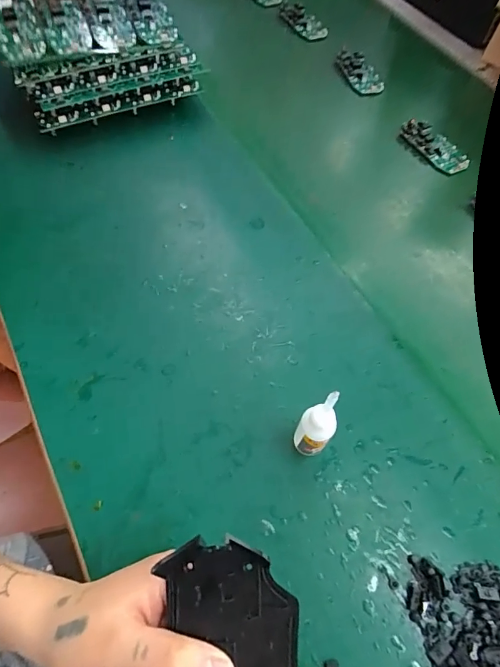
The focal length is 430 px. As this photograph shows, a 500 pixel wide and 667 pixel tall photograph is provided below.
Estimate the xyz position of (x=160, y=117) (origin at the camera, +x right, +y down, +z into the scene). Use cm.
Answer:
(-10.6, -25.6, 50.5)

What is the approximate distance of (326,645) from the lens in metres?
0.27

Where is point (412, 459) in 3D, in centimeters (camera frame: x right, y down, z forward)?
(12.6, 9.7, 33.0)

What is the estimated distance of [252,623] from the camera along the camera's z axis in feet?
0.67

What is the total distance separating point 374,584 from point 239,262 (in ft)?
0.94

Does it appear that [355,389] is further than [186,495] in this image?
Yes

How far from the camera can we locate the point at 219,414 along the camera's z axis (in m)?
0.34

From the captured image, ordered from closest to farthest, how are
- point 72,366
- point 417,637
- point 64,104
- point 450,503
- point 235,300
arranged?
point 417,637
point 450,503
point 72,366
point 235,300
point 64,104

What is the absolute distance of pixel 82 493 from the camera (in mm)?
306

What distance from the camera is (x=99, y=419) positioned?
334mm

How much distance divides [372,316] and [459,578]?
8.38 inches

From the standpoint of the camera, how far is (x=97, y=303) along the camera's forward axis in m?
0.39

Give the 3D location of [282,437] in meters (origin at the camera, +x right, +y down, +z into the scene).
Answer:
(0.026, 0.081, 0.332)

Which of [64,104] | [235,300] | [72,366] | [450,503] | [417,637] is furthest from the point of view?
[64,104]

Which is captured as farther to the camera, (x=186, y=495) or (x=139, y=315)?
(x=139, y=315)

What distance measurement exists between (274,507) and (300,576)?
1.83 inches

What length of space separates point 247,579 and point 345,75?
2.058ft

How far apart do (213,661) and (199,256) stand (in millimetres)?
315

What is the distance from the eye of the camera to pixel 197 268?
0.41 meters

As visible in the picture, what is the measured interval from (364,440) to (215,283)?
0.627 ft

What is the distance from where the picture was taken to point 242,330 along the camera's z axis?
14.91 inches

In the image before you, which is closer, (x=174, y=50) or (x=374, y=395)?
(x=374, y=395)

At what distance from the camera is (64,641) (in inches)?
8.38
